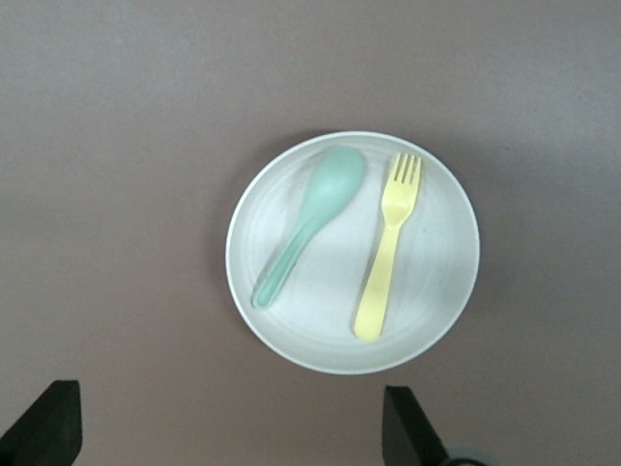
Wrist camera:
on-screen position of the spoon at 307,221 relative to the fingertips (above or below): above
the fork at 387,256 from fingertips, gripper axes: 109 mm to the right, 11 mm up, 255 mm forward
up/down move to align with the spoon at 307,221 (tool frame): 40 mm up
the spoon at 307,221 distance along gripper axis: 245 mm
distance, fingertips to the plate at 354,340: 292 mm
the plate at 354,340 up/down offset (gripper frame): 65 mm down
